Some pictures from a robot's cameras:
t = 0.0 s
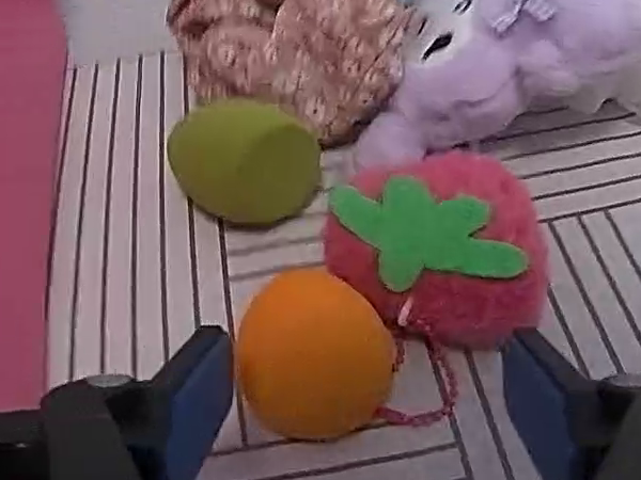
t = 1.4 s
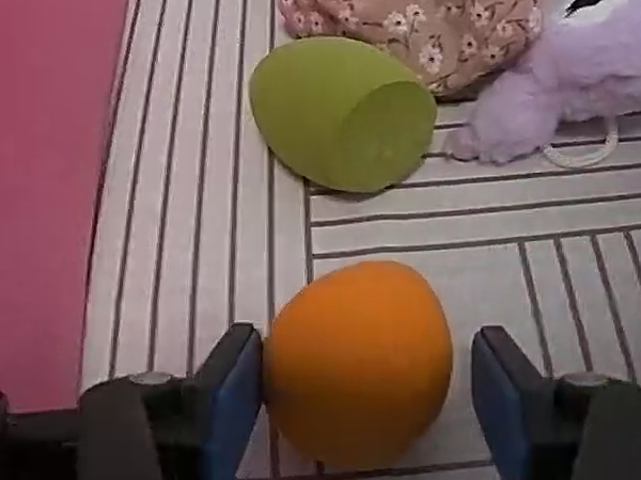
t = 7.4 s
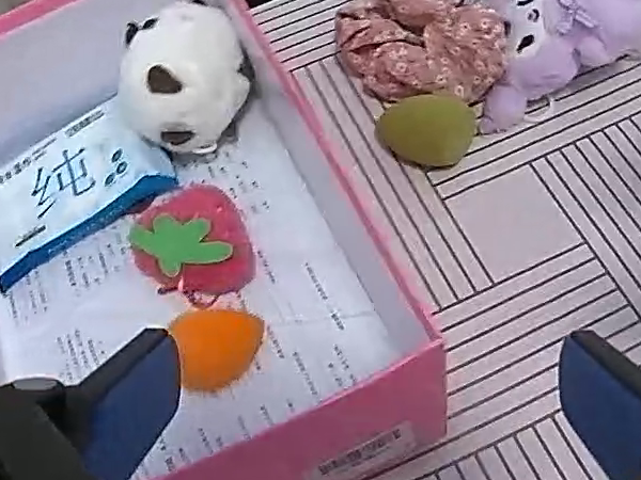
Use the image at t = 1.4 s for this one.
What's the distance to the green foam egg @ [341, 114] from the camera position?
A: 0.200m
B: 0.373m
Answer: A
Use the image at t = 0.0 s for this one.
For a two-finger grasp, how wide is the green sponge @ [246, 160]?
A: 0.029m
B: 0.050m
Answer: B
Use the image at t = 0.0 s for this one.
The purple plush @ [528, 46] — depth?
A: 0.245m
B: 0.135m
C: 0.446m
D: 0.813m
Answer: A
